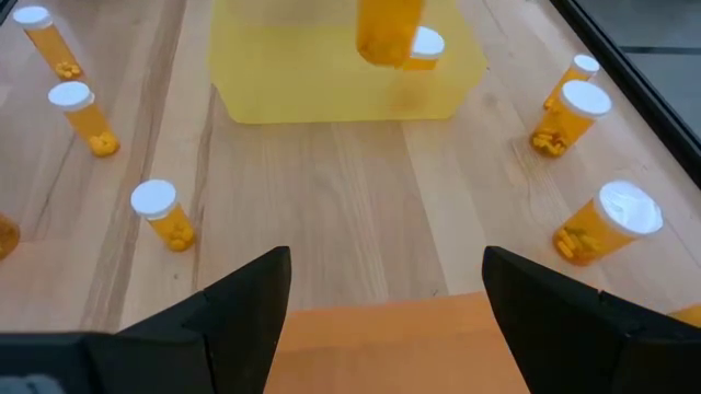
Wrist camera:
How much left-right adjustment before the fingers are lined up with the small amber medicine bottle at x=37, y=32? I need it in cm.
Left by 28.6 centimetres
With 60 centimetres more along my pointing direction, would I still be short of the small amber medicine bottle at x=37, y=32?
No
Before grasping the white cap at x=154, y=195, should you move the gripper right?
No
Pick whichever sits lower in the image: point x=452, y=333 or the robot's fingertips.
Point x=452, y=333
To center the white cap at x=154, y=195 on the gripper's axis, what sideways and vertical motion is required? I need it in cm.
Left by 13.6 centimetres, then down by 2.0 centimetres
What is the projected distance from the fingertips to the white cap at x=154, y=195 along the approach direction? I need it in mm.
114 millimetres
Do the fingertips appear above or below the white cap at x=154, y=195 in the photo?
Below
